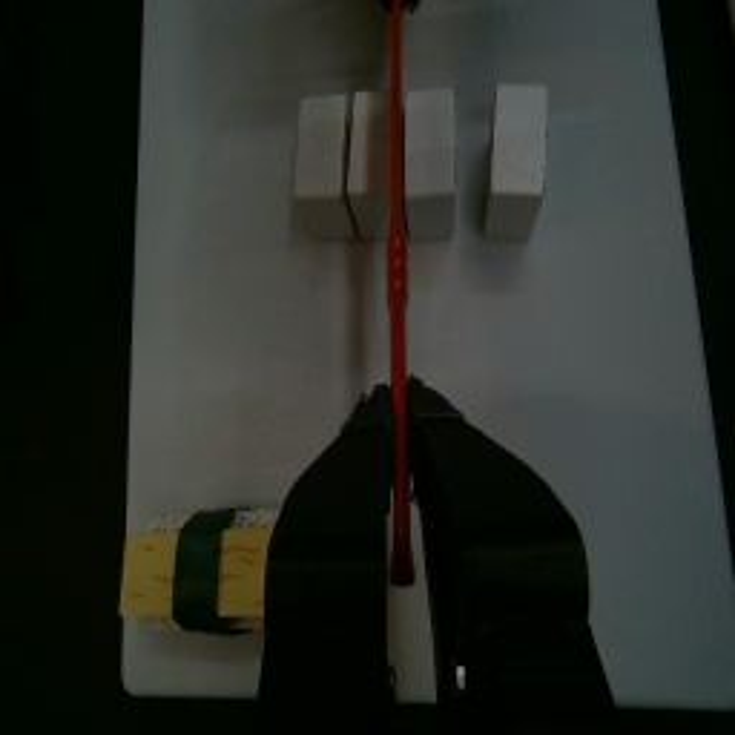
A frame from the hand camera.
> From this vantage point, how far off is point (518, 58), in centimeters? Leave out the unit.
22.1
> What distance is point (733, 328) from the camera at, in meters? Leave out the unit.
0.189
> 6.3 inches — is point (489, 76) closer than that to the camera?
no
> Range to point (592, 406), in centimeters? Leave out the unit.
19.3
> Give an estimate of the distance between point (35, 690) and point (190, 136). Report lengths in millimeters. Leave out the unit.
225
